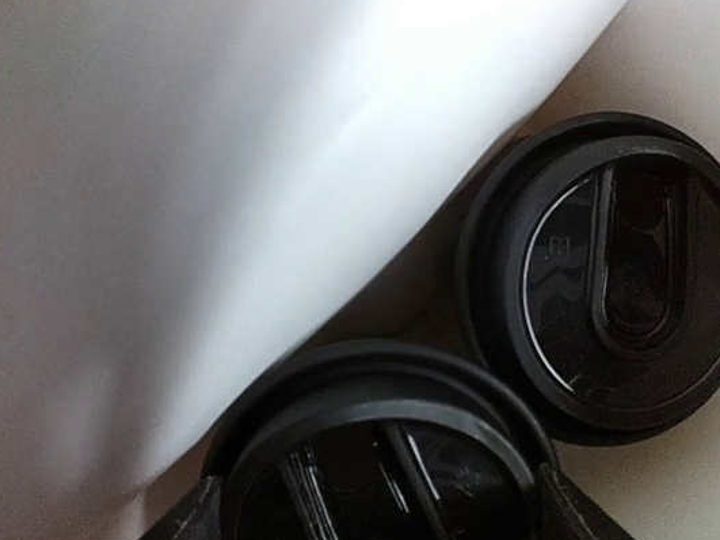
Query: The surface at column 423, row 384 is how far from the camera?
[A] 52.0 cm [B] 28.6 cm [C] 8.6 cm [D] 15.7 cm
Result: [C] 8.6 cm
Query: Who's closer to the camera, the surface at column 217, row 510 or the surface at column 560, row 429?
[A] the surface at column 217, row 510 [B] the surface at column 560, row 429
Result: [A] the surface at column 217, row 510
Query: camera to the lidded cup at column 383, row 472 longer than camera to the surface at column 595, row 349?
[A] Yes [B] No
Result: [B] No
